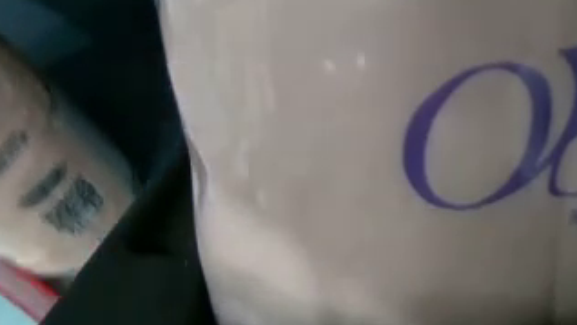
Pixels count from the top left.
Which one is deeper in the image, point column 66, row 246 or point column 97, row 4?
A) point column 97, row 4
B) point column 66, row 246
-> A
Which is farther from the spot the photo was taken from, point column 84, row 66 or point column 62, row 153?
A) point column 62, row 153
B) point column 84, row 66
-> B
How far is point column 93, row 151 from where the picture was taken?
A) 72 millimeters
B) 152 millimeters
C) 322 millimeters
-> C
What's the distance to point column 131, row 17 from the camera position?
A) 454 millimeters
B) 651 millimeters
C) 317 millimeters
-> A
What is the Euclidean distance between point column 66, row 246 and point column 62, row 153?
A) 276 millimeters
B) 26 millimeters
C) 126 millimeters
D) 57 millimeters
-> D
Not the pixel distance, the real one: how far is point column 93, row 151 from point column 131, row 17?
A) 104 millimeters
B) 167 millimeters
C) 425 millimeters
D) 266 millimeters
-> B
